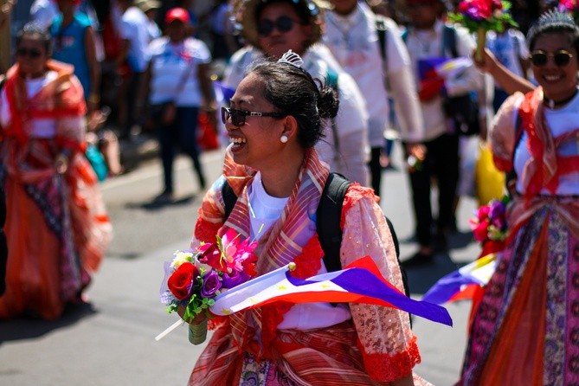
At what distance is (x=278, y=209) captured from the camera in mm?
5278

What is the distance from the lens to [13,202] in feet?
35.8

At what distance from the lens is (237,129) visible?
519 centimetres

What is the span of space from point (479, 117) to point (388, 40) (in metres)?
2.27

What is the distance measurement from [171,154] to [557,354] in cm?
1075

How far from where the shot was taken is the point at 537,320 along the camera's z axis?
7230mm

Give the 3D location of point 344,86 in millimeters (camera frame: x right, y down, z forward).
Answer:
(265, -511, 8144)

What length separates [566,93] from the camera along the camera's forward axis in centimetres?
730

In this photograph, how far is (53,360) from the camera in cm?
960

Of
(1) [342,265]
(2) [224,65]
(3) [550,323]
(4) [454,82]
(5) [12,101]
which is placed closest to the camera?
(1) [342,265]

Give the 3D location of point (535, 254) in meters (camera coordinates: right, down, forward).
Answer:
(1.06, 0.27, 7.31)

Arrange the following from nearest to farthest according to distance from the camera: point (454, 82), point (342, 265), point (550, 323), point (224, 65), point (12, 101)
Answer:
1. point (342, 265)
2. point (550, 323)
3. point (12, 101)
4. point (454, 82)
5. point (224, 65)

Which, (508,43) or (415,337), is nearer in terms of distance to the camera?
(415,337)

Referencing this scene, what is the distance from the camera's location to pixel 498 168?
785cm

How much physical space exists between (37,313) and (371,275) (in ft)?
21.3

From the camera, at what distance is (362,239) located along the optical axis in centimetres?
496

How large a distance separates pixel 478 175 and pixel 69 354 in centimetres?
478

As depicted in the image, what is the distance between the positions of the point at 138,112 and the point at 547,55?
16.1 metres

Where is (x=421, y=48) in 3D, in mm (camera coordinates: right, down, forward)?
(1007, -1102, 12948)

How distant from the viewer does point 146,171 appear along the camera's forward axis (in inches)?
813

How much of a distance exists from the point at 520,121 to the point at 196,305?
3006mm

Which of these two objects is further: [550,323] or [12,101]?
[12,101]

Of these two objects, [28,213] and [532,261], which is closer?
[532,261]
